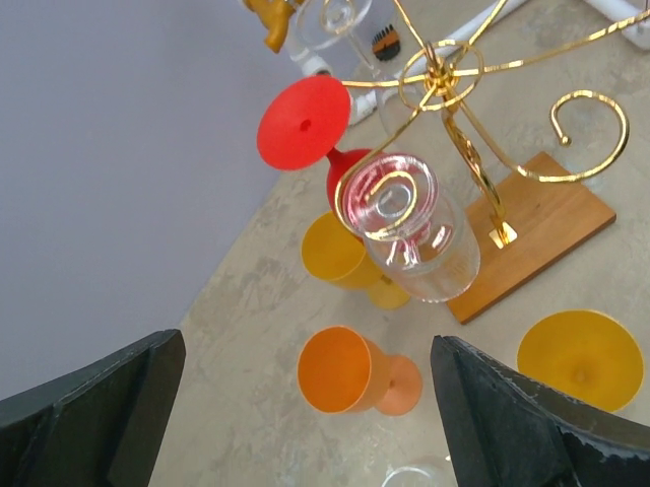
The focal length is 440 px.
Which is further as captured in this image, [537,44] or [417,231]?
[537,44]

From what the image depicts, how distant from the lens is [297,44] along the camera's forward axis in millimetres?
603

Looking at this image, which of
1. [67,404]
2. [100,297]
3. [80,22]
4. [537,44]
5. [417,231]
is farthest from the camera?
[100,297]

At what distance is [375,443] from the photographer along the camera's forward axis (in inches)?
21.33

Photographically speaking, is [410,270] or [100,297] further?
[100,297]

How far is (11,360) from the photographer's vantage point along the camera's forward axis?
63.1 cm

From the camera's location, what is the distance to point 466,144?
38.6 cm

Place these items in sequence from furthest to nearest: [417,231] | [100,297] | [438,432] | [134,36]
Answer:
[100,297], [134,36], [417,231], [438,432]

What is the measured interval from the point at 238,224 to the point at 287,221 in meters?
0.105

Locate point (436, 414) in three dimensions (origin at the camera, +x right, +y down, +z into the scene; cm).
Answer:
(2.5, 3.8, 9.7)

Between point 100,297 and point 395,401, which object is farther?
point 100,297

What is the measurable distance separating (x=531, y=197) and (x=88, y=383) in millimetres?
549

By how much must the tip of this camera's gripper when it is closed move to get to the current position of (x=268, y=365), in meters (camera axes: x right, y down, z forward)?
(-0.078, 0.160, 0.511)

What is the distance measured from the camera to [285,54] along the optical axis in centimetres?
69.7

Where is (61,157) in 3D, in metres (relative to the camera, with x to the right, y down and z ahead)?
(-0.336, -0.110, 0.555)

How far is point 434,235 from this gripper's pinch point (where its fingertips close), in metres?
0.140

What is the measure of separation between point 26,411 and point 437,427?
79 mm

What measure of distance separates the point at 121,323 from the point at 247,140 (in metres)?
0.369

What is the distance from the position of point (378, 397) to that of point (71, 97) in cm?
50.5

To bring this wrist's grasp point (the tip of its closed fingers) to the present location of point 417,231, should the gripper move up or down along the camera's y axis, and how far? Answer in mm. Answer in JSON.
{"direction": "up", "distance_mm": 32}

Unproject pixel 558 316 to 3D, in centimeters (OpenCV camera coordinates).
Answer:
(18.7, 5.8, 34.5)

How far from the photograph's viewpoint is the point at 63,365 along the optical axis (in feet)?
2.259

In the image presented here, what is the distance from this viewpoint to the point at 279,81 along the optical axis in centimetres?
71.4

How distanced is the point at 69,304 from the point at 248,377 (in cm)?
28.9

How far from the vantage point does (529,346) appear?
362 mm

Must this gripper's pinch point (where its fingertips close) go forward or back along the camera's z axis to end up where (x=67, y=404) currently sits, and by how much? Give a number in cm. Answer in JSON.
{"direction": "back", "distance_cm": 7.7}

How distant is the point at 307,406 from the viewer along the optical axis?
605mm
